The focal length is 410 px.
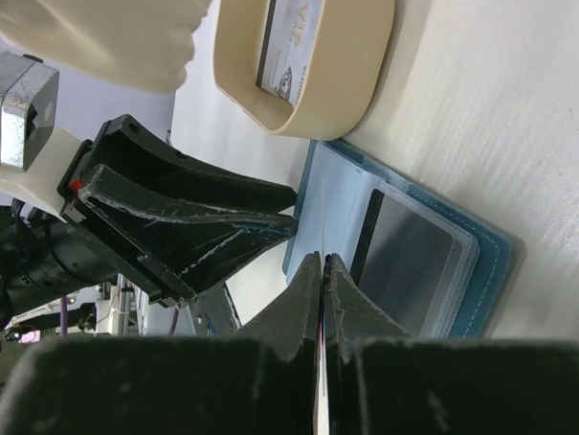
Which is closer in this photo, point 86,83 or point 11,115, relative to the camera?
point 11,115

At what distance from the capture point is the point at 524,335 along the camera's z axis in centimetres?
13.0

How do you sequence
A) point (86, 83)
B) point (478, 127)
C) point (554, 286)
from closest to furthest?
point (554, 286)
point (478, 127)
point (86, 83)

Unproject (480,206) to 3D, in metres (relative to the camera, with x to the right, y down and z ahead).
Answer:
(0.071, -0.004, 0.148)

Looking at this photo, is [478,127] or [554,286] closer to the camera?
[554,286]

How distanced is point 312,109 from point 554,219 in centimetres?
11.8

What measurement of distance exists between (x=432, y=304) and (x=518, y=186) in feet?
0.180

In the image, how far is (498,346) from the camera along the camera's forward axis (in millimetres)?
32

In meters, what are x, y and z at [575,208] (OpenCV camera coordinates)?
(0.086, -0.003, 0.116)

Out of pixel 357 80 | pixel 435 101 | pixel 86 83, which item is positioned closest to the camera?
pixel 435 101

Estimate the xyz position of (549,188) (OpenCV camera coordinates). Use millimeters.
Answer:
(83, -9, 124)

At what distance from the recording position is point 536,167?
0.128 m

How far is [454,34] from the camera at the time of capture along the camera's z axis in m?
0.162

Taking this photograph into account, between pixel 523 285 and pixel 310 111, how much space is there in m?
0.121

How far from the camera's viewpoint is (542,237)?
0.412 ft

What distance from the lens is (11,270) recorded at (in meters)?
0.260

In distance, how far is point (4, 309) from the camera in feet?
0.854

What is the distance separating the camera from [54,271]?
0.858 ft

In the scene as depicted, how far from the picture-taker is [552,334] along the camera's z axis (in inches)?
4.77

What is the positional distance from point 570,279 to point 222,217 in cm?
17.7

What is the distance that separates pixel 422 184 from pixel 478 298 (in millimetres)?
57

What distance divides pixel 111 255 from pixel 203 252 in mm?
50
